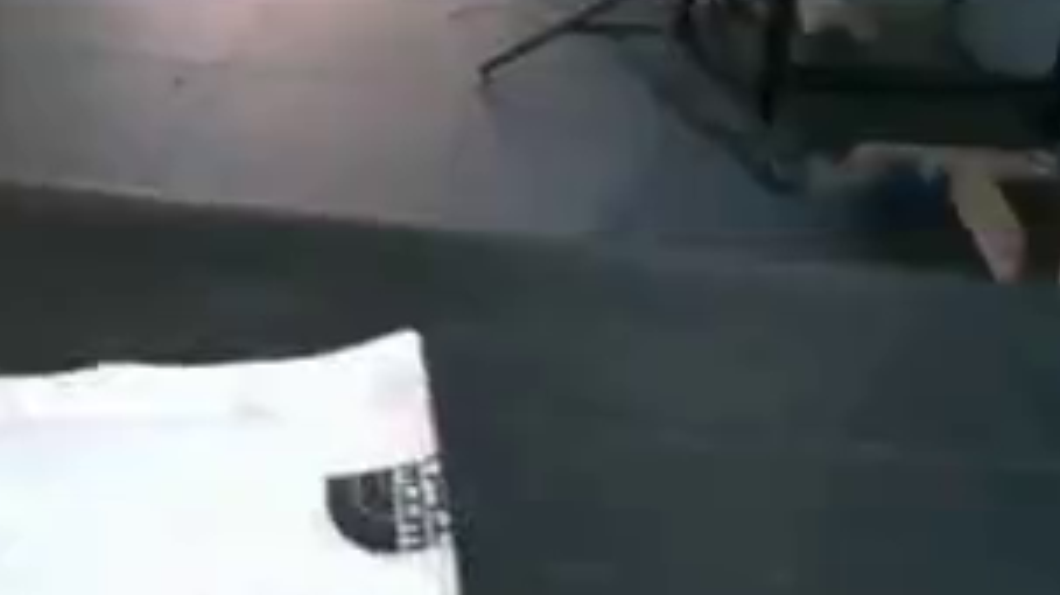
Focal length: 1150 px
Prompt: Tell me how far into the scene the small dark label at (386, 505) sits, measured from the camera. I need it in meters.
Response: 0.257

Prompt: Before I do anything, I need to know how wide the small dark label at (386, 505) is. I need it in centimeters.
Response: 2.6

